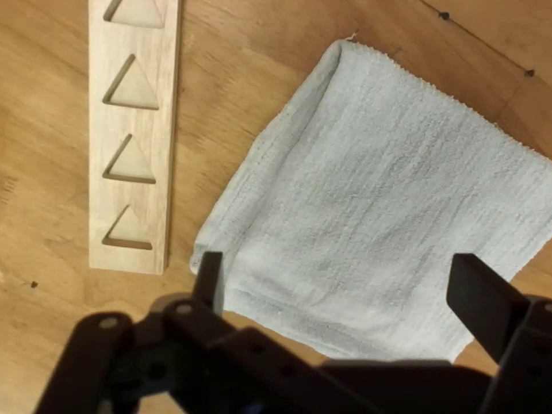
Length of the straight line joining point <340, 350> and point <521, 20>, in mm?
261 mm
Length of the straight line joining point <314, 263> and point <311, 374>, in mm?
232 mm
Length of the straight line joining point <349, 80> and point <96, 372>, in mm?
223 mm
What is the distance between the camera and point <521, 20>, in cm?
27.0 cm
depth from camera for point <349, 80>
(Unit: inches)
10.3 in
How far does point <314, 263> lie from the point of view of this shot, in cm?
31.5 cm
